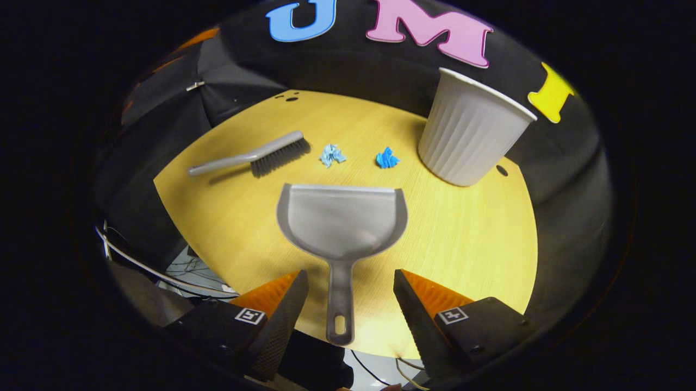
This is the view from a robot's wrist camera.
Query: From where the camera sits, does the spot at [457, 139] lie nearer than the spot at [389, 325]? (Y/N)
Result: N.
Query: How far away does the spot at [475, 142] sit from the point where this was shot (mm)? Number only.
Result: 271
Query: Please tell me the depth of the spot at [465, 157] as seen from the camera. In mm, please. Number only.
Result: 317
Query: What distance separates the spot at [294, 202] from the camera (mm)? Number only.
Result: 331
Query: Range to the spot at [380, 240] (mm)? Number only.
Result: 294
